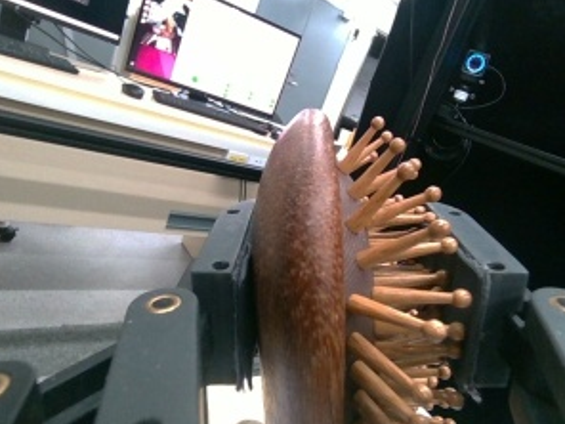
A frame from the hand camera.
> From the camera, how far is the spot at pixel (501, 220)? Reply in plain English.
Roughly 1.28 m from the viewpoint.
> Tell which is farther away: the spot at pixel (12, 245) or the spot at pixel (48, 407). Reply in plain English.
Looks like the spot at pixel (12, 245).
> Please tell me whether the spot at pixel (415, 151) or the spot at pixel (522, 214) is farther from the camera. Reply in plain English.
The spot at pixel (415, 151), I'd say.
